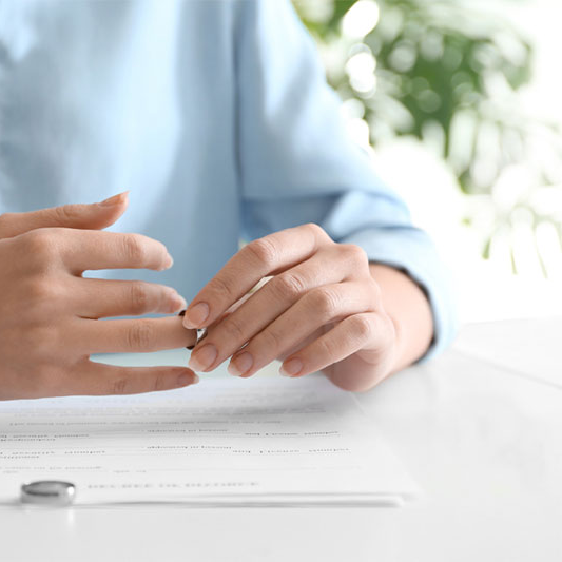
The depth of the shirt cuff at pixel (420, 271) is 60 cm.
Pixel (291, 99) is farther from the camera than the white paper document at pixel (151, 447) by 26 cm.
Measured from the camera, the farther of pixel (257, 45) and pixel (347, 384) is pixel (257, 45).
